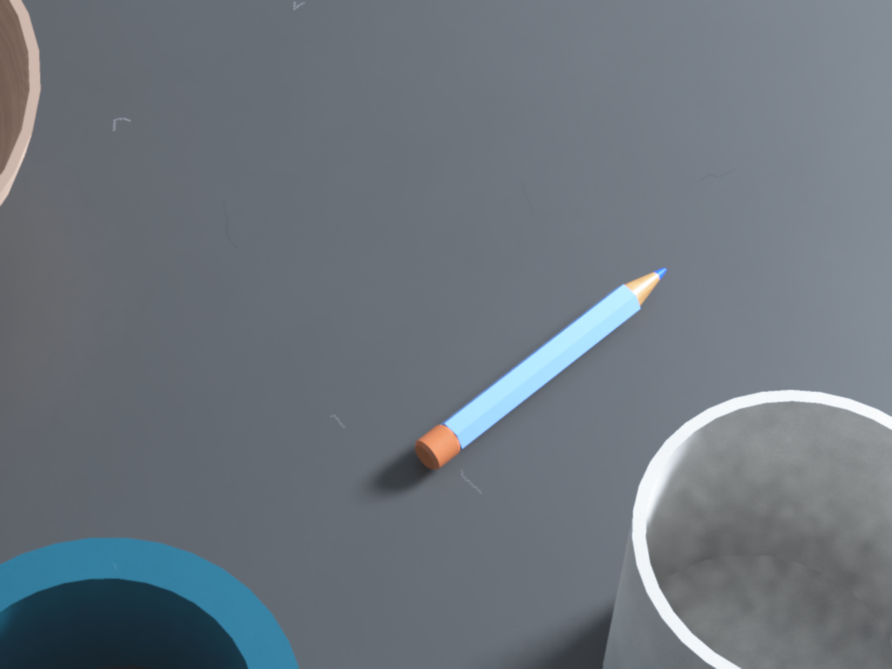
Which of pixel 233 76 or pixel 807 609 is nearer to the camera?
pixel 807 609

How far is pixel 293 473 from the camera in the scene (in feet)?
1.90

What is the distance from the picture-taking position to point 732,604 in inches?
21.90

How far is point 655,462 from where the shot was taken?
19.35 inches

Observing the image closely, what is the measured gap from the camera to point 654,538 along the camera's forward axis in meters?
0.53

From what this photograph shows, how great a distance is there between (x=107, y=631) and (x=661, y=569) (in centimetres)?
14.4

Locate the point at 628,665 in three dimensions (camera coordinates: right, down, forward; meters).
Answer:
(0.044, 0.079, 0.505)

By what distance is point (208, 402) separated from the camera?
0.59m

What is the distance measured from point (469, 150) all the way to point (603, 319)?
0.08m

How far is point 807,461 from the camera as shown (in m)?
0.52

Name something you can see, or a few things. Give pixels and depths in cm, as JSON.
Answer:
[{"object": "pencil", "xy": [533, 372], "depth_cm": 59.0}]

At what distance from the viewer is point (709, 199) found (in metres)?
0.64

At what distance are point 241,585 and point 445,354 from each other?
122mm

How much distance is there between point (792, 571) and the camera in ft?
1.84

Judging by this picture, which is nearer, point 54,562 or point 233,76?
point 54,562

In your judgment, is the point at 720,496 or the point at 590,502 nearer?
the point at 720,496

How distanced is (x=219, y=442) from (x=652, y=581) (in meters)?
0.16

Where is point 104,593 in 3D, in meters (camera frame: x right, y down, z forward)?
(-0.083, 0.063, 0.513)
